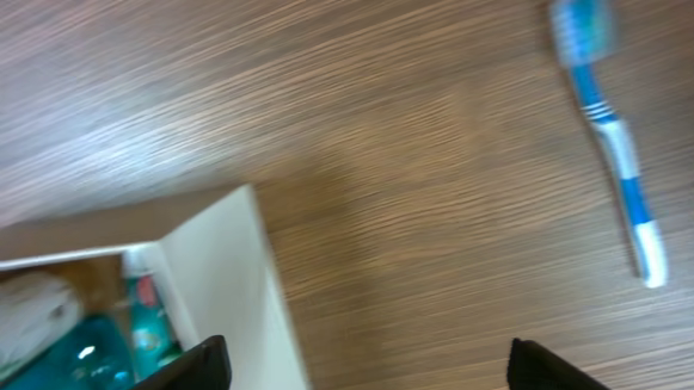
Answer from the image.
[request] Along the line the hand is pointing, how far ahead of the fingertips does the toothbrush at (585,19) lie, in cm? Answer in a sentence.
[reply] In the gripper's forward direction, the gap from the tips to the toothbrush at (585,19) measures 15.6 centimetres.
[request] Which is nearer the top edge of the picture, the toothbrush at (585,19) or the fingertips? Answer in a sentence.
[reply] The toothbrush at (585,19) is closer to the top edge than the fingertips.
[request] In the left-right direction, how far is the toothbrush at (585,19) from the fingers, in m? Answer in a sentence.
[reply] The horizontal offset in the image from the tool tip to the toothbrush at (585,19) is 0.108 metres to the right.
